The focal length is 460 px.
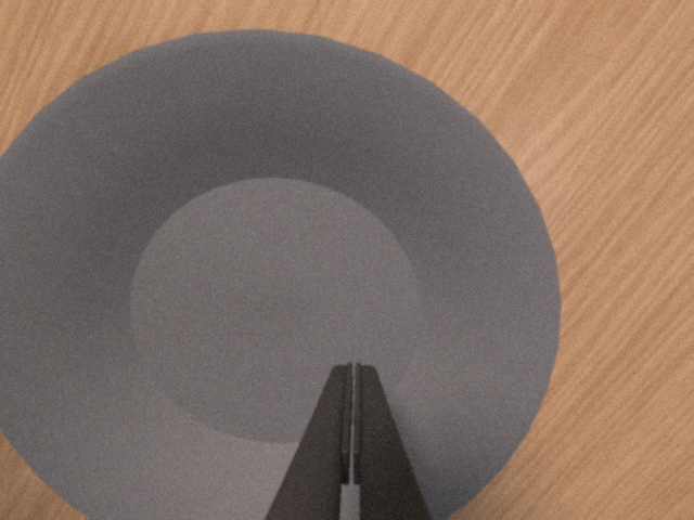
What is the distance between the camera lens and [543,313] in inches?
4.79

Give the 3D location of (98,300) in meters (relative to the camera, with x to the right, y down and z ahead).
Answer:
(-0.069, 0.011, 0.129)

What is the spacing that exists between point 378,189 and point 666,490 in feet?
0.51

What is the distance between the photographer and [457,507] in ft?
0.46

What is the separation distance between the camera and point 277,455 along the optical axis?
0.15m

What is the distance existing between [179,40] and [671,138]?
0.13 metres

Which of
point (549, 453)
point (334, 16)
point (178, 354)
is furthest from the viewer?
point (549, 453)

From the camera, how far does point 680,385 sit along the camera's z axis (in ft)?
0.51

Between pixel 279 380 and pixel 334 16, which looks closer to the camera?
pixel 334 16

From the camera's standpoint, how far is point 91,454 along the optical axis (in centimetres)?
13.4

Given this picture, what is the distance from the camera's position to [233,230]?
129mm

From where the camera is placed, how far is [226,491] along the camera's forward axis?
0.15m

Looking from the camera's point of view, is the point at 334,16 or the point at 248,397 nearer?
the point at 334,16

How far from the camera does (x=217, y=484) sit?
14.5 centimetres

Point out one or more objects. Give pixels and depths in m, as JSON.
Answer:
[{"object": "plate", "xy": [262, 276], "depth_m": 0.133}]

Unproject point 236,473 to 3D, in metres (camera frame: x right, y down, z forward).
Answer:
(-0.035, 0.068, 0.147)

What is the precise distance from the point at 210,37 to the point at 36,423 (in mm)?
112
